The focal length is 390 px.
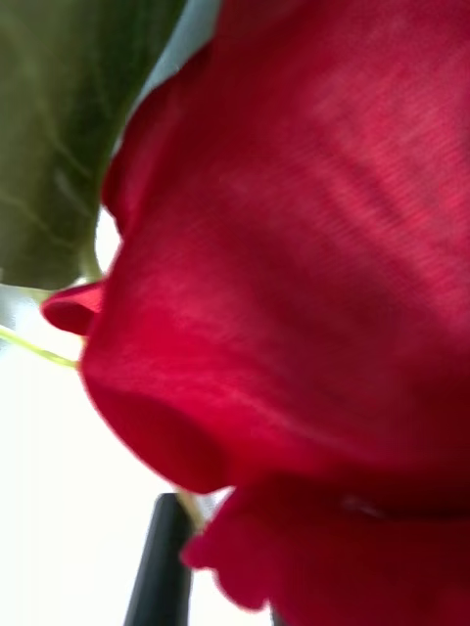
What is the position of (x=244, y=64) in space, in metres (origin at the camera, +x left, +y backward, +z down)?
(-0.002, -0.071, -0.047)

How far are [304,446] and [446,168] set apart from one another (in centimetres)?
5.9

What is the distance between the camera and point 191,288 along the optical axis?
0.253ft

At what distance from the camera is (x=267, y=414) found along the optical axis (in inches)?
3.07

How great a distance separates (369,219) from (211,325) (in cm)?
3.6

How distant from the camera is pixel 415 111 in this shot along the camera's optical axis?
6.5 centimetres

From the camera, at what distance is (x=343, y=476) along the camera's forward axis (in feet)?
0.268

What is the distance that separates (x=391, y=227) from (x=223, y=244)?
0.031 metres

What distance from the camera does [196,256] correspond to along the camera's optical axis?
0.076 m

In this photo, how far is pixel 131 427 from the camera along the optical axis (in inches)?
3.49

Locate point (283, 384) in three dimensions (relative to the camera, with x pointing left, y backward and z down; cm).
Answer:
(-1.0, -7.8, 1.5)

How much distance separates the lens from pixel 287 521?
3.28 inches

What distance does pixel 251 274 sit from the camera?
0.248ft

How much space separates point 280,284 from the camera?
0.076 meters

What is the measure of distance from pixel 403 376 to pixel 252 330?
3.1 cm

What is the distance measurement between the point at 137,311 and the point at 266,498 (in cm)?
5.1

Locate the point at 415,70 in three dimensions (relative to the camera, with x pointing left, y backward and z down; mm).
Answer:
(-31, -64, -41)
